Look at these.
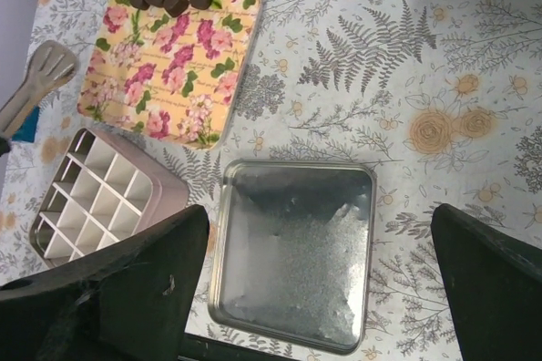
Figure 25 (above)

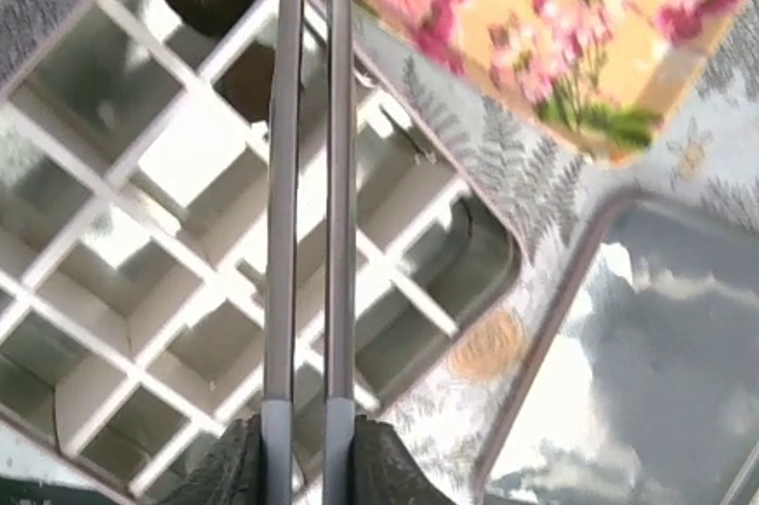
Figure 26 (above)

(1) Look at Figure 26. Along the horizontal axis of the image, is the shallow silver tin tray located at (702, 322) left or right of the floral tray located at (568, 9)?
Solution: Right.
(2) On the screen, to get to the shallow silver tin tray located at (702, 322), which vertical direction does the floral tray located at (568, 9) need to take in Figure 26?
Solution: Down.
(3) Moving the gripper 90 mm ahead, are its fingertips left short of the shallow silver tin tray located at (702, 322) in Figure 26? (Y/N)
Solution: Y.
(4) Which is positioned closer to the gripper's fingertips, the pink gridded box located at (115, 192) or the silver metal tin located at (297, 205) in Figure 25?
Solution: The silver metal tin.
